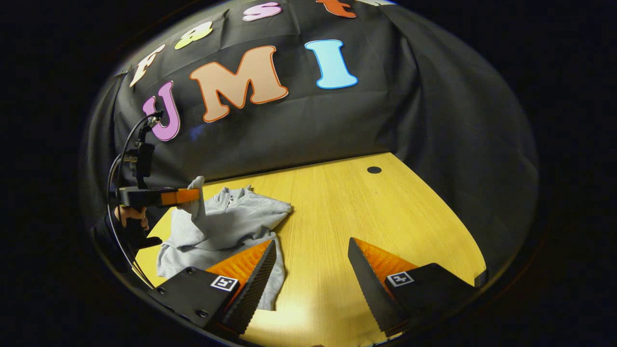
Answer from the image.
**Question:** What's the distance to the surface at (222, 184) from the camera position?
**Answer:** 69.2 cm

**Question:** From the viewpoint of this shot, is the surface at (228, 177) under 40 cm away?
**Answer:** no

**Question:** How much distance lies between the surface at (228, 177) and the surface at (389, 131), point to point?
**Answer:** 81.4 cm

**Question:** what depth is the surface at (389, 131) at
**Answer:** 60.6 cm

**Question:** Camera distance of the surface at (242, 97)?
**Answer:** 49.8 cm

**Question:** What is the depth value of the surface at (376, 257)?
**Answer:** 10.1 cm

